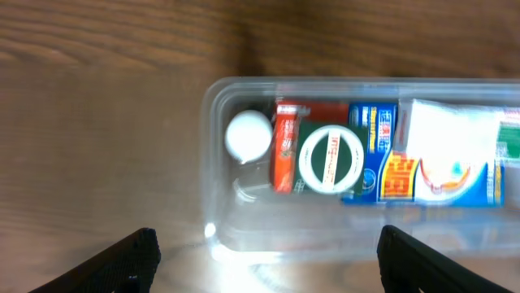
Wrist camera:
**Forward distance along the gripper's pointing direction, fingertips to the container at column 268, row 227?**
0.158 m

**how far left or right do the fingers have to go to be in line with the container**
0.008 m to the right

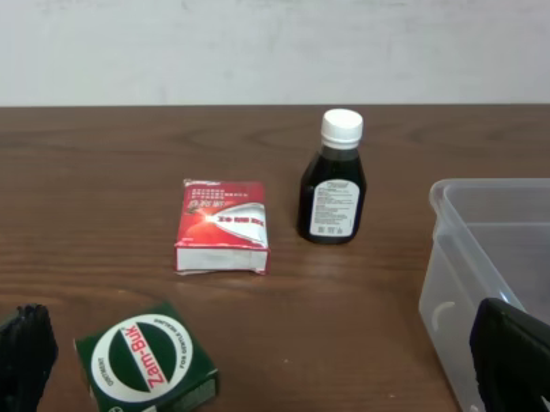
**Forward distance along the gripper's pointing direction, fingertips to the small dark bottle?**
0.231 m

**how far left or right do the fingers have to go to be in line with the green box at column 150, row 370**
0.055 m to the left

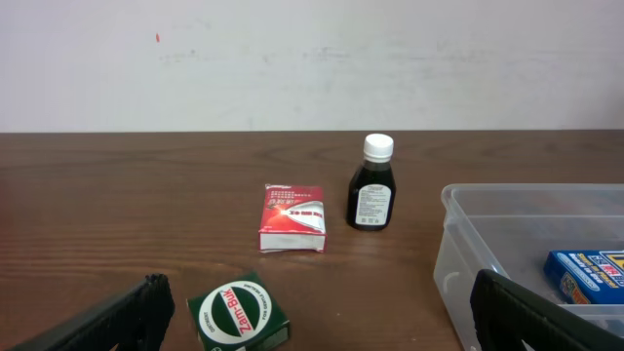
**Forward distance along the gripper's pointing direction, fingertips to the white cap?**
0.239 m

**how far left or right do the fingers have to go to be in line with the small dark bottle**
0.062 m to the right

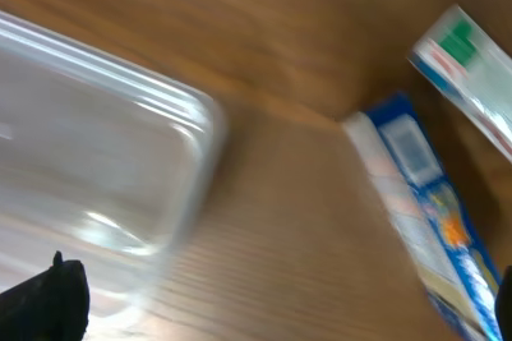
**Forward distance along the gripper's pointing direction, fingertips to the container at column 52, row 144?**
0.203 m

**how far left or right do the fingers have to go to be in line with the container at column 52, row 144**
0.177 m to the left

